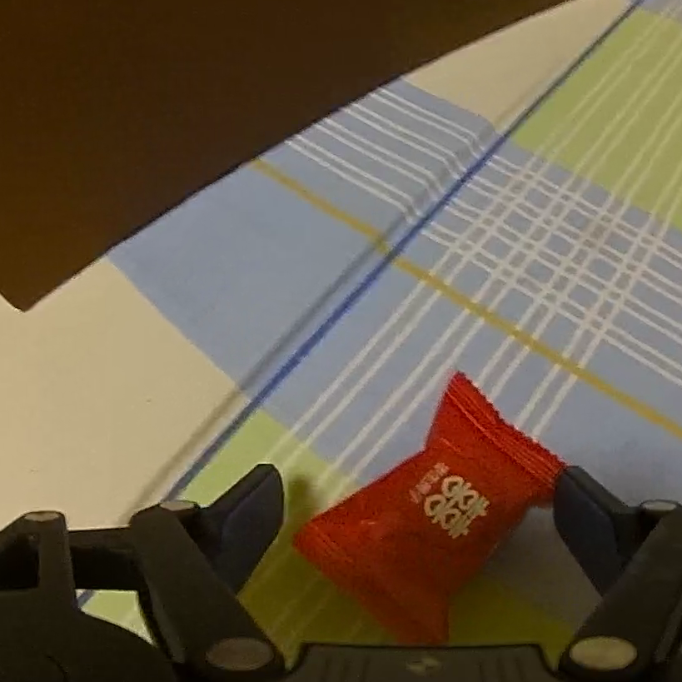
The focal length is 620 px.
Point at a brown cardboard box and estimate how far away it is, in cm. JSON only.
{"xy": [56, 81], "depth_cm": 15.6}
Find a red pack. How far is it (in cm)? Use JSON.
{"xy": [403, 544], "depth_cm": 15.1}
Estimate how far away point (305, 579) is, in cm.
16.4
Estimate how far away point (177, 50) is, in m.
0.180
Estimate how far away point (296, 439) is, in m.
0.185
